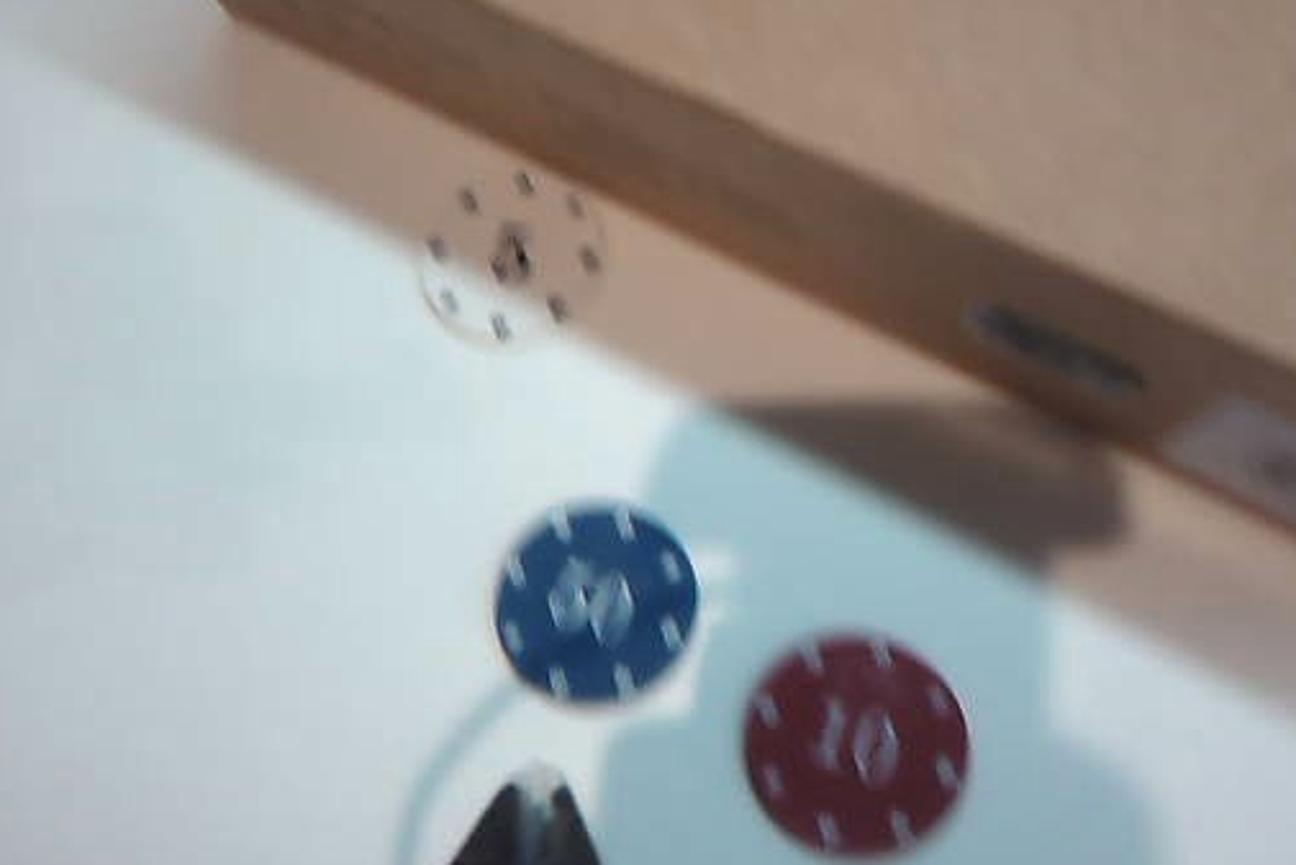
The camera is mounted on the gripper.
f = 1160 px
Rotating the picture 90 degrees counterclockwise, which would sit farther right, the red chip at 853,730 or the blue chip at 596,594?
the red chip
In the camera image, the red chip at 853,730 is present on which side of the blue chip at 596,594: right or left?
right
